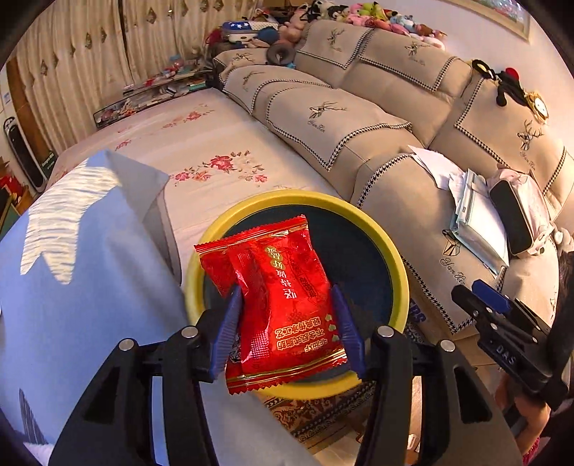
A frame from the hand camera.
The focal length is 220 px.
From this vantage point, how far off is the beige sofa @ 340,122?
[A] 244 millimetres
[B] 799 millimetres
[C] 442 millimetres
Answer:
[B] 799 millimetres
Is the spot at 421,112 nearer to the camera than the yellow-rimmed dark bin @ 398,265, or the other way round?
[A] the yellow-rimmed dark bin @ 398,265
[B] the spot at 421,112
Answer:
[A] the yellow-rimmed dark bin @ 398,265
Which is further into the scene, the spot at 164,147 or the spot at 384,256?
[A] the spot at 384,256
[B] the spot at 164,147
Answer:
[B] the spot at 164,147
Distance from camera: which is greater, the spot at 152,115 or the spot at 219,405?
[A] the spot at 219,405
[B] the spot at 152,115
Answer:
[B] the spot at 152,115
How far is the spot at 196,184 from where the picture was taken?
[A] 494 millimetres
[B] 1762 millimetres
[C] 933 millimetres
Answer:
[C] 933 millimetres
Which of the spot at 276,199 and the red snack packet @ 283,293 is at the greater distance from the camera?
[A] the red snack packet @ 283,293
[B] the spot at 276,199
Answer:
[B] the spot at 276,199
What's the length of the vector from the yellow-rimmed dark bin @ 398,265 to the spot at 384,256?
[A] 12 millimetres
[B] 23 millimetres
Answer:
[B] 23 millimetres
